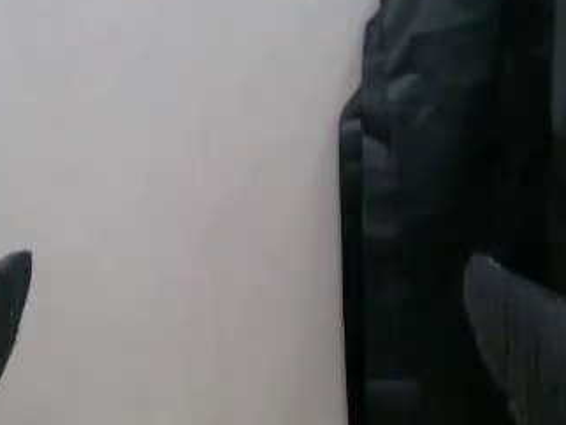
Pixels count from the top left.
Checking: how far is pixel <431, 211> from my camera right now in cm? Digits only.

44.1

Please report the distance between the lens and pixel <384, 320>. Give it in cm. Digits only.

46.0

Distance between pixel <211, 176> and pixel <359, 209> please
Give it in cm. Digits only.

12.2

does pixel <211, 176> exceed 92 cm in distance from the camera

no

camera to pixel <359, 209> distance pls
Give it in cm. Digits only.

46.6

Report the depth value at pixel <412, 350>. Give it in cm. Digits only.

45.3

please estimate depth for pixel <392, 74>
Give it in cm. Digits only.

43.3

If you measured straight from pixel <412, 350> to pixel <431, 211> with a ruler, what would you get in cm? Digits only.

8.2

